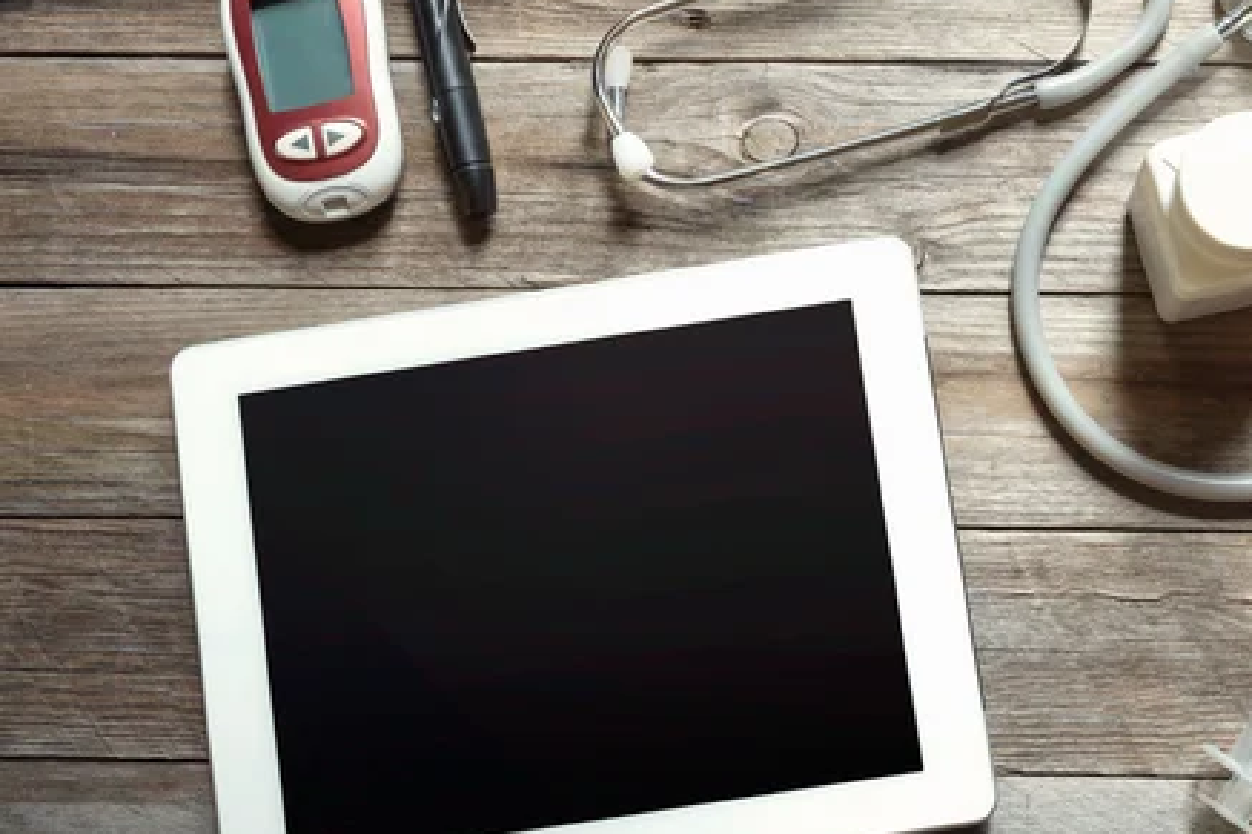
(1) Looking at this photo, what's the depth of the black pen?
Solution: It's roughly 30.1in from the lens.
(2) Work out how far the digital tablet is from the camera's viewpoint.
Solution: I'd say 29.0in.
(3) In this image, is pixel (906, 73) over 23in away from the camera?
Solution: Yep
(4) Using depth, how far is the digital tablet at (580, 586) from the black pen at (448, 67)?
Solution: About 6.7in apart.
(5) Camera distance of pixel (53, 368)?
Solution: About 30.5in.
(6) Distance, pixel (53, 368) to pixel (204, 746)?
Solution: About 5.2in apart.
(7) For the log: distance between pixel (906, 73) and pixel (1015, 204)?
Solution: Best guess: 2.2in.
